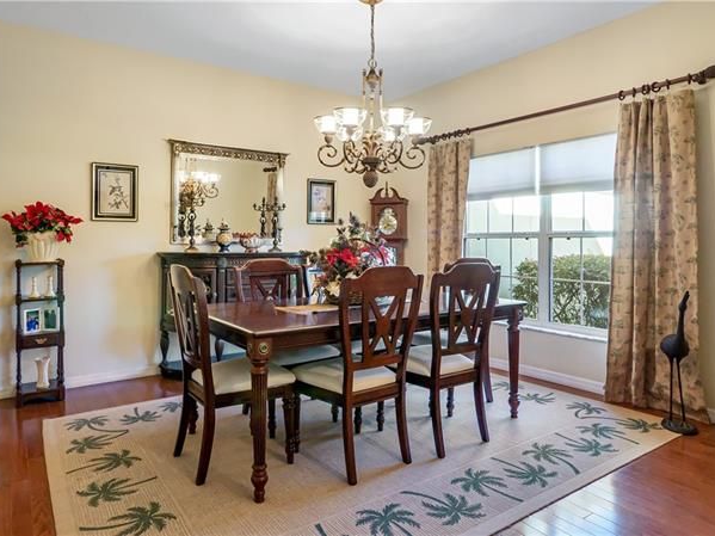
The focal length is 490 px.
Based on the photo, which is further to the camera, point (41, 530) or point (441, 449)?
point (441, 449)

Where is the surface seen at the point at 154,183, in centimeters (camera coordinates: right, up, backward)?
(-172, 72, -400)

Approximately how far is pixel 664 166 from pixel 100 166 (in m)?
4.02

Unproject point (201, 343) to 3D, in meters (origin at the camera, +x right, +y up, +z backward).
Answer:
(-0.70, -0.33, -2.12)

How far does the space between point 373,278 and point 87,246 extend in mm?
2638

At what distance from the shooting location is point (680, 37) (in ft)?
10.8

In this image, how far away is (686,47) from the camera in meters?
3.26

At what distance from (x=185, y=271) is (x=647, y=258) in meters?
2.96

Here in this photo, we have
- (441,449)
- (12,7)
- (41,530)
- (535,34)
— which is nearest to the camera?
(41,530)

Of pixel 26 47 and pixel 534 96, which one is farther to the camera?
pixel 534 96

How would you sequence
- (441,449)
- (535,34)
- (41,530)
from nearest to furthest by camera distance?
(41,530) < (441,449) < (535,34)

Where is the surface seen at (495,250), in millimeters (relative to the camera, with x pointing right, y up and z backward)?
(1277, 167, -4619)

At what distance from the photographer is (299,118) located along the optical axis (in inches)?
191

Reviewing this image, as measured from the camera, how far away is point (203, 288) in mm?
2105

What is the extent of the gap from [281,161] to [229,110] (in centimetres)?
66

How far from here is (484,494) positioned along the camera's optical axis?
2191 millimetres

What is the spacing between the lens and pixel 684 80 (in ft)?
10.5

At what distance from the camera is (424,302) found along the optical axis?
3.19 m

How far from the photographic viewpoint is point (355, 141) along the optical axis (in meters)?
3.03

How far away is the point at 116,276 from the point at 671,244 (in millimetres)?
4007

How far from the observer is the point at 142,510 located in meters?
1.95

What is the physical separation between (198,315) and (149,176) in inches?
92.7

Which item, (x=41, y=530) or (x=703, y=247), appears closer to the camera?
(x=41, y=530)
